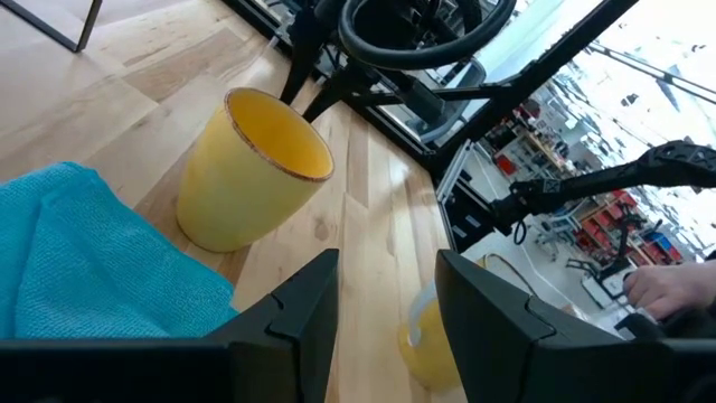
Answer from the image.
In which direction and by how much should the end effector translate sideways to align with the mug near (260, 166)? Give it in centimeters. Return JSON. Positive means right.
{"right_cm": -6.7}
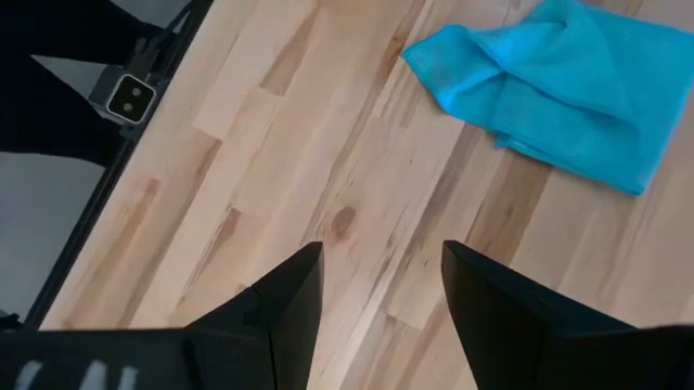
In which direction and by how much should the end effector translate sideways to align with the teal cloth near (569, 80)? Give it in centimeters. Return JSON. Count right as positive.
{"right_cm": 17.6}
